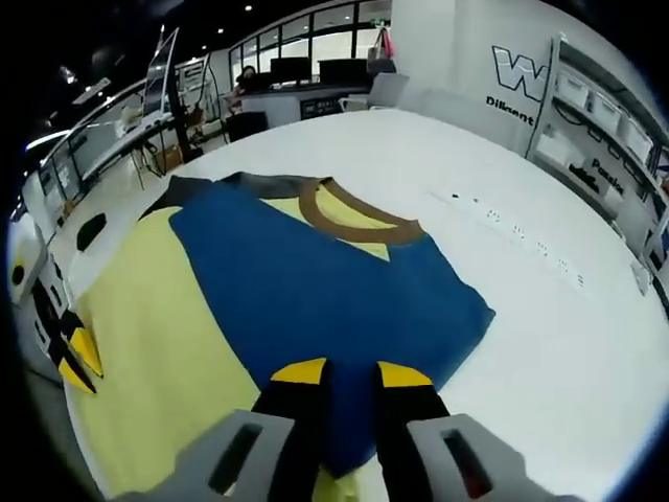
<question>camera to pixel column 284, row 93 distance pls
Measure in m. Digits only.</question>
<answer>1.53</answer>
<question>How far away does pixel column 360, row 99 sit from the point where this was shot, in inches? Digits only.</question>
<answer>68</answer>
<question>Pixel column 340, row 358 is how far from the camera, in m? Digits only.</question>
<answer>0.12</answer>
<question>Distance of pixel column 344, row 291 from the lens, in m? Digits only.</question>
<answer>0.16</answer>
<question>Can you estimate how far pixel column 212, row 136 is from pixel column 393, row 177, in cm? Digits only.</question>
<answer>444</answer>
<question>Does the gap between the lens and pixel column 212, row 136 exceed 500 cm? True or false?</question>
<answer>False.</answer>
